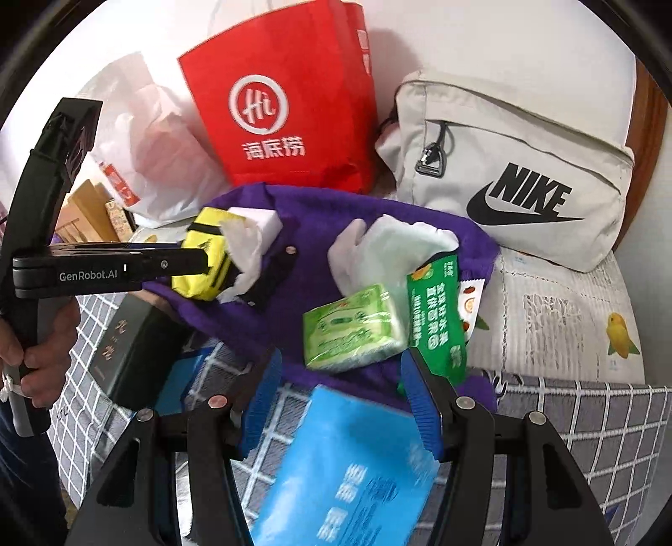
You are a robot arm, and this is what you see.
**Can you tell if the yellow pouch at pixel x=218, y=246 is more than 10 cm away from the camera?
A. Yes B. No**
A

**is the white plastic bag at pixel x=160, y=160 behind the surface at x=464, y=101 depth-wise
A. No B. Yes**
B

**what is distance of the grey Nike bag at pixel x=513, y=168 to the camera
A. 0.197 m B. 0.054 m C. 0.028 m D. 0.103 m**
A

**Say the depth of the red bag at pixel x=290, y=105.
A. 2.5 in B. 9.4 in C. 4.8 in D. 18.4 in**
B

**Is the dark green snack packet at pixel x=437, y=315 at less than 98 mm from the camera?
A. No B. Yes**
A

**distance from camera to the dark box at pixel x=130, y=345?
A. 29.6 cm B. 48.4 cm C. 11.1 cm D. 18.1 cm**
D

